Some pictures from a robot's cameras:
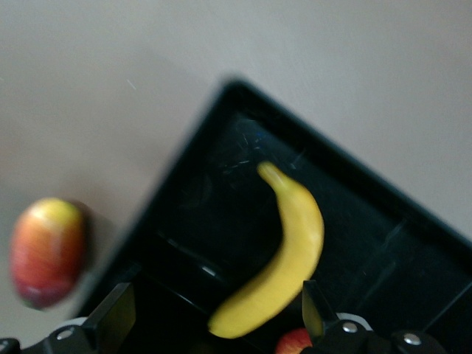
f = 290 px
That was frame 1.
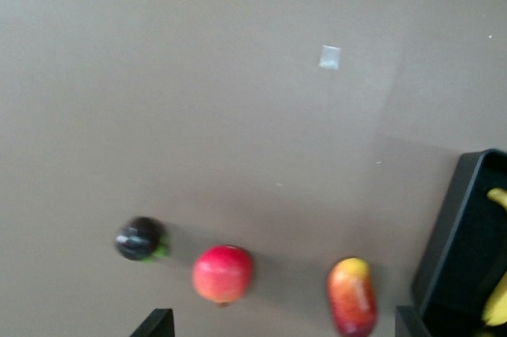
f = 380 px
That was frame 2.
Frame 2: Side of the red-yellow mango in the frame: right.
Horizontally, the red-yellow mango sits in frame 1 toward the left.
